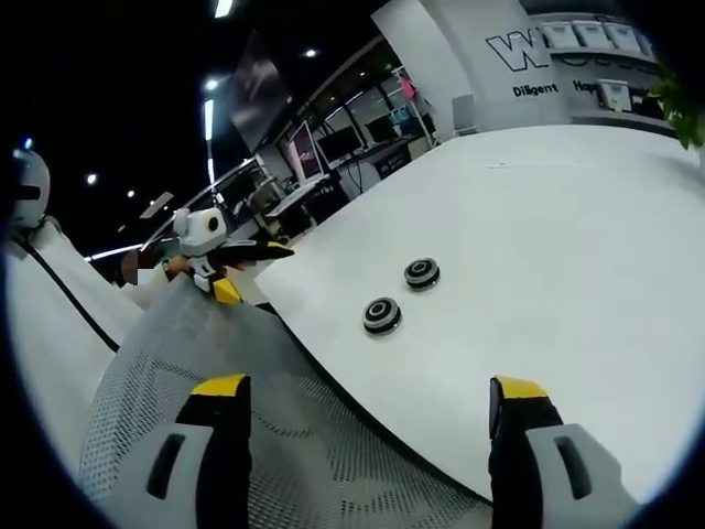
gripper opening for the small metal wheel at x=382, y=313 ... 43 millimeters
